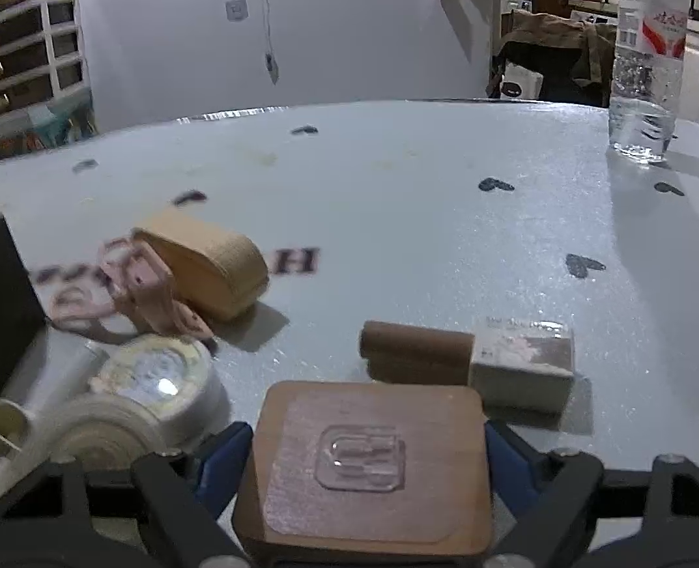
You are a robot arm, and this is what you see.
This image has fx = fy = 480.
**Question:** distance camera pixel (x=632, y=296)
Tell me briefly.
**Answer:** 22.6 cm or so.

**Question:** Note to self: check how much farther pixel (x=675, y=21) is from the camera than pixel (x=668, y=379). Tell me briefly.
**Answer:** Pixel (x=675, y=21) is 13.7 cm farther back.

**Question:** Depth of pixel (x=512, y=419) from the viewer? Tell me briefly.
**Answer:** I'd say 16.9 cm.

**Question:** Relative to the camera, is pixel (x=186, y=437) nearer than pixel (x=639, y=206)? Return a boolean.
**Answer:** true

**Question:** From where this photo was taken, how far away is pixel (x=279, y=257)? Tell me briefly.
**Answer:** Roughly 27.8 cm.

